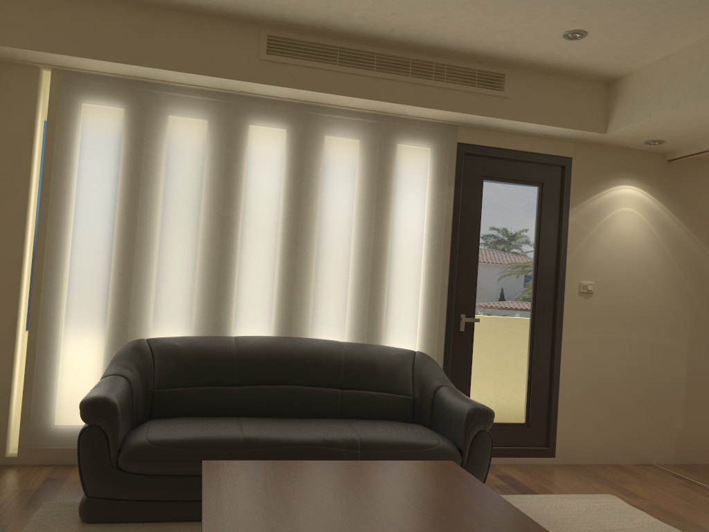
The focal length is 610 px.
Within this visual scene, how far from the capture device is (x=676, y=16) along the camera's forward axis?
358 cm

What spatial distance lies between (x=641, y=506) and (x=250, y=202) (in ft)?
10.9

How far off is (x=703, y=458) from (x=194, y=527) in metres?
4.33

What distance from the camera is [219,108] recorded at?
14.1 ft

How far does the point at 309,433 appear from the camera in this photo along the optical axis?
3.45 meters

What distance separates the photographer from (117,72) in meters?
4.06

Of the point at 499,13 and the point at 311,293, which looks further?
the point at 311,293

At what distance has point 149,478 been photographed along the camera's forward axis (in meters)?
3.17

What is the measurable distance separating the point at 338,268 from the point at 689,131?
2763 mm

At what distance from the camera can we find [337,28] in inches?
160

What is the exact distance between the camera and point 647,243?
16.9 feet

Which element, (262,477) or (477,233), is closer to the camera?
(262,477)

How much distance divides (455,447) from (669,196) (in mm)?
3100

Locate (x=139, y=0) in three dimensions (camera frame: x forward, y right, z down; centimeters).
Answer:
(387, -135, -167)

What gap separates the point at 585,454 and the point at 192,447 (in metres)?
3.28

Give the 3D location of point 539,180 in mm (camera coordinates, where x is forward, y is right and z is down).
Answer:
(4934, 1488, -687)

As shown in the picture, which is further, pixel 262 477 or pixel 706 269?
pixel 706 269

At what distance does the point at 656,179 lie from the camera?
517 cm

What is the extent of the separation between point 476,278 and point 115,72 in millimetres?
2974

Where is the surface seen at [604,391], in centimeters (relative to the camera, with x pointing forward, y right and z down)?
(502, 204, 103)

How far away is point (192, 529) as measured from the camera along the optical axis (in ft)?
10.3

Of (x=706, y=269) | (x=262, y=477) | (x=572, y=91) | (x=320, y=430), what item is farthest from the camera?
(x=706, y=269)

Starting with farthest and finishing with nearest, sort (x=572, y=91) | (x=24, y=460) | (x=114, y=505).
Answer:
(x=572, y=91)
(x=24, y=460)
(x=114, y=505)
